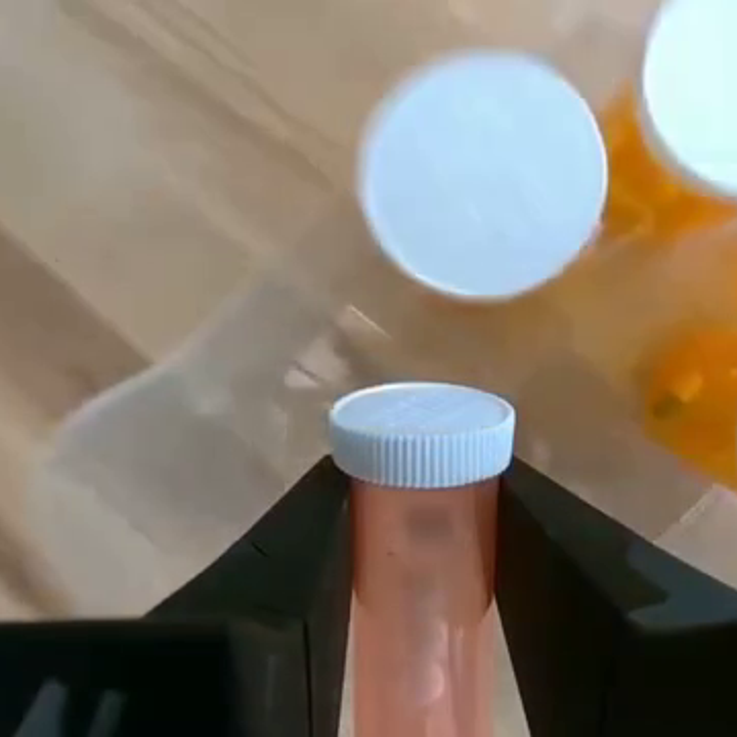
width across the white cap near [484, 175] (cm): 4.3
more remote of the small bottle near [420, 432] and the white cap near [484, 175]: white cap
